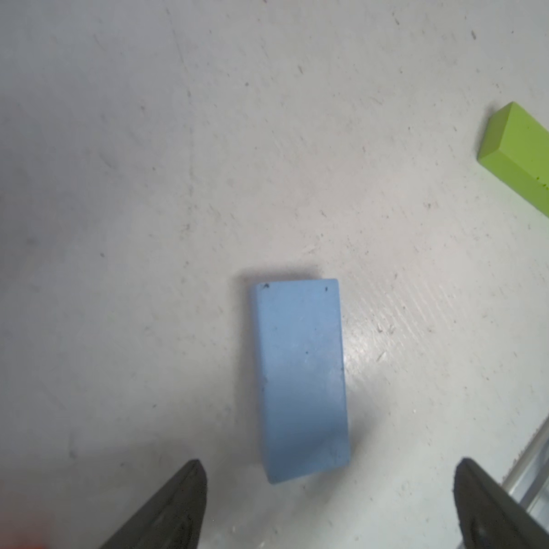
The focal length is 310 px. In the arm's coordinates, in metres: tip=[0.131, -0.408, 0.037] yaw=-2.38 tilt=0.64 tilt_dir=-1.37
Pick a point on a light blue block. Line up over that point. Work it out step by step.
Light blue block: pixel (298, 321)
Going straight down, the gripper lands at: (309, 459)
Offset right in the image ≈ -0.004 m
Offset up in the image ≈ 0.041 m
Image right, in the arm's axes = (cos(yaw), sin(yaw)) = (cos(-2.38), sin(-2.38)) = (-0.724, -0.690)
Image up, in the arm's axes = (-sin(yaw), cos(yaw)) = (0.690, -0.724)
Move = offset right · image right + offset up · image up = -0.004 · (-0.724, -0.690) + 0.041 · (0.690, -0.724) = (0.031, -0.027) m
Target = tip + move = (0.131, -0.408) + (0.031, -0.027) = (0.162, -0.435) m
Length of the move = √(0.031² + (-0.027)²) = 0.041 m
Already lined up (within 0.02 m)? 0.041 ≥ 0.02, so no
